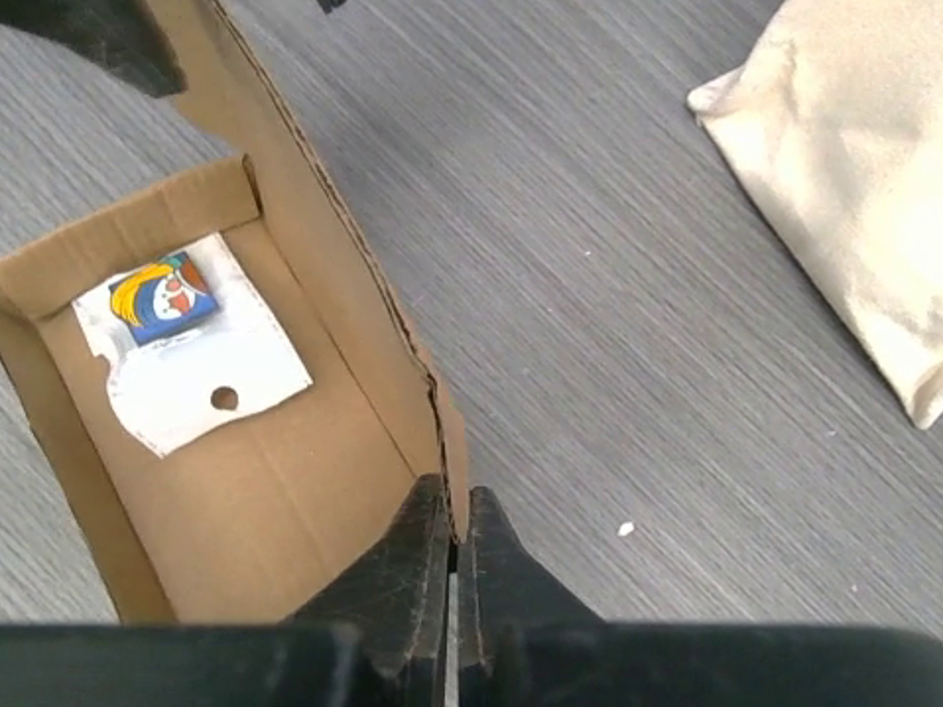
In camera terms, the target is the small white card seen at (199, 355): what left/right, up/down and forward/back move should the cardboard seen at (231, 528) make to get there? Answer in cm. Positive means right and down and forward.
(-0.8, -5.0, -0.2)
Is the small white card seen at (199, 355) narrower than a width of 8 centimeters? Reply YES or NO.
YES
